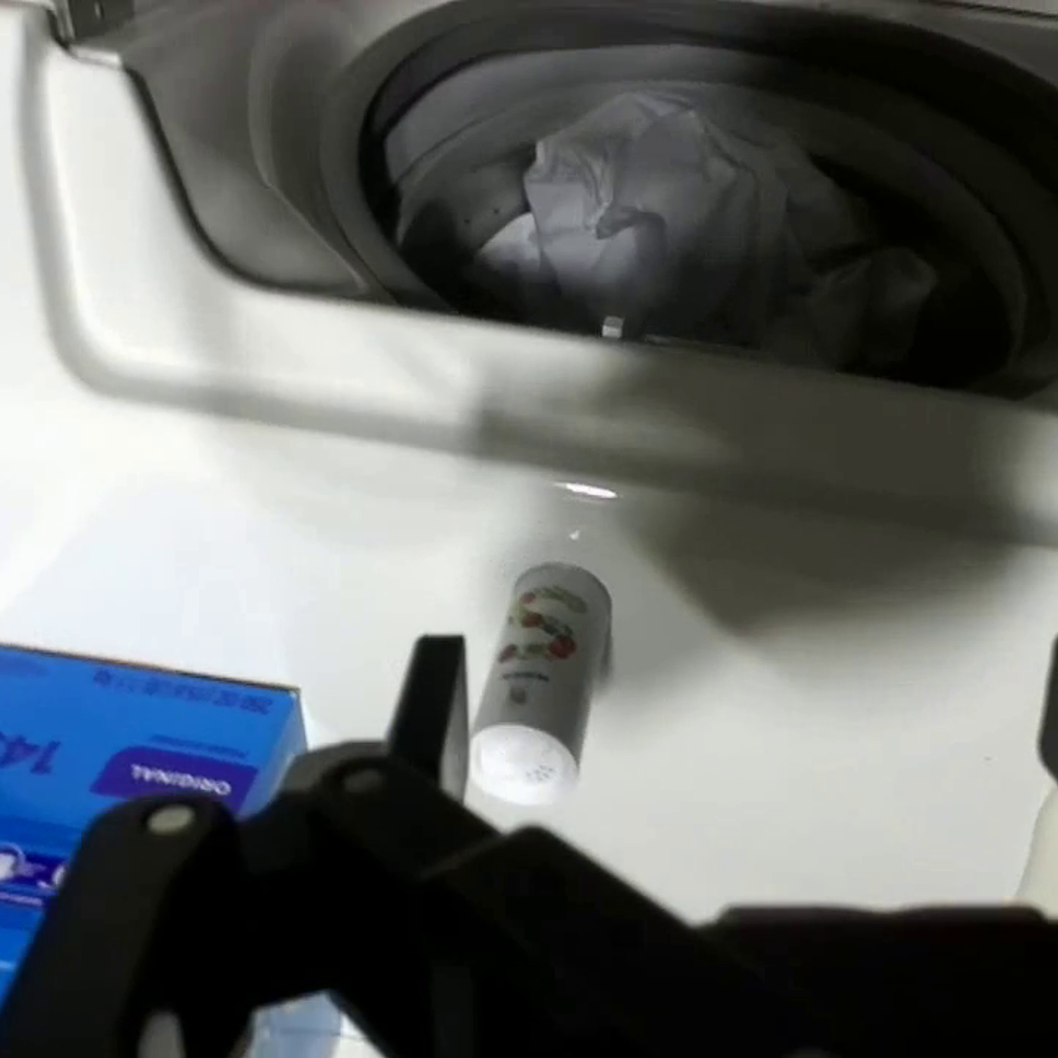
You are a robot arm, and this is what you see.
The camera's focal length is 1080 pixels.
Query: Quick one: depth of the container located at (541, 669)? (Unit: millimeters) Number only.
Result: 384
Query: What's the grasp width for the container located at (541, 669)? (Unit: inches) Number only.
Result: 1.5
